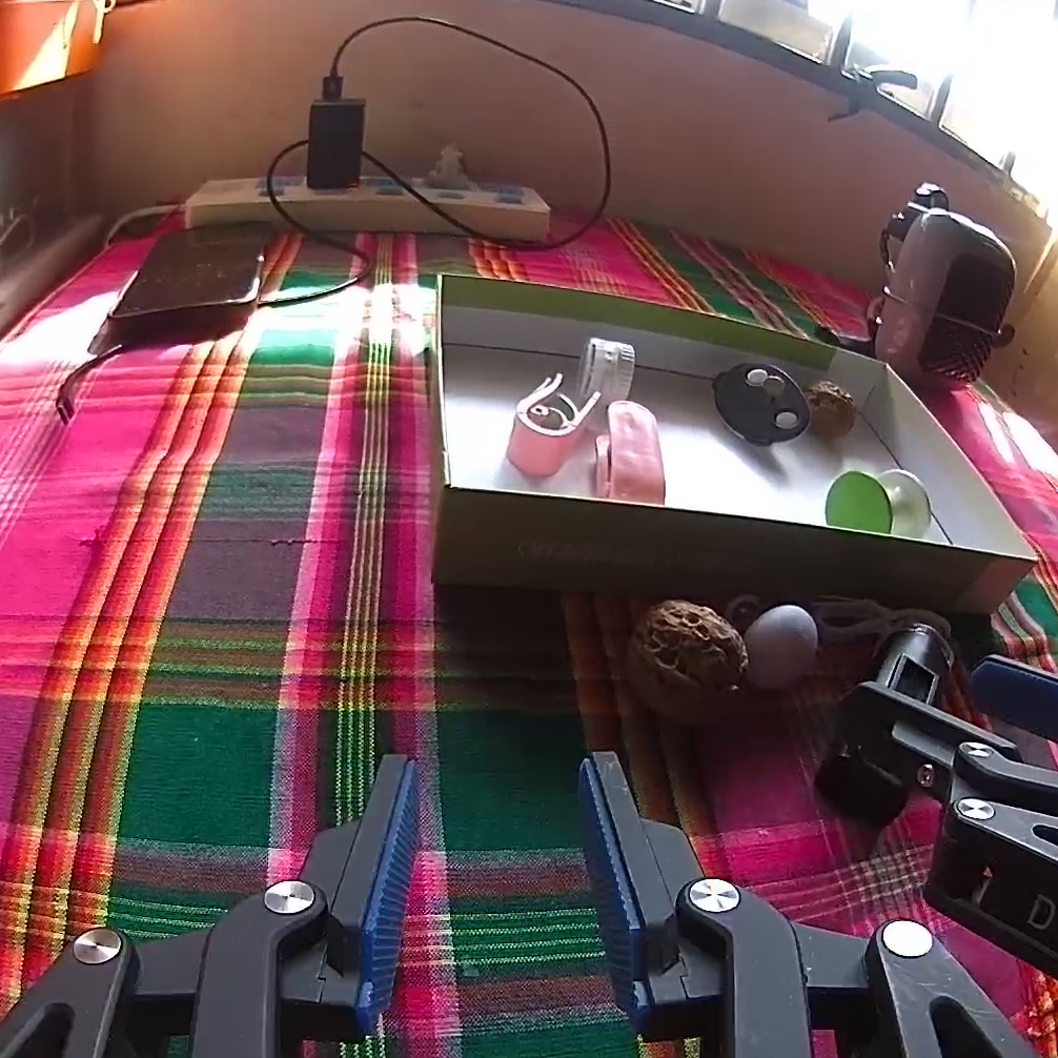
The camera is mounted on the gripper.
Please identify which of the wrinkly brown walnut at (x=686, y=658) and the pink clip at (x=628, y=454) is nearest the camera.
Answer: the wrinkly brown walnut
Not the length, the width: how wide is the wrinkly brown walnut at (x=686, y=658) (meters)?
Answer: 0.029 m
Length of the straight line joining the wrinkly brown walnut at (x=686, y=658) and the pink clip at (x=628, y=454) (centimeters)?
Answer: 7.7 cm
